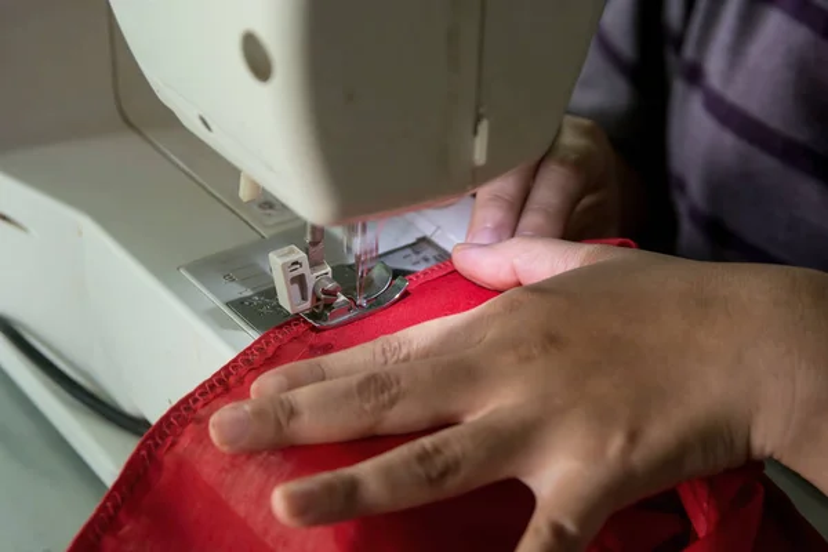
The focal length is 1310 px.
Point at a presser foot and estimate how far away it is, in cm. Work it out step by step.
Location: (345, 298)
Edges: (302, 316), (407, 280)
Apparent span = sqrt((407 - 302)**2 + (316 - 280)**2) = 111 px
Real span ~ 3.0 cm
Depth = focal length * real span / apparent span = 1310 * 3.0 / 111 = 35.4 cm
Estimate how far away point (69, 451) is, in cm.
42.4
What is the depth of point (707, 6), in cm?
41.9
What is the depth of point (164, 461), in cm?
30.9
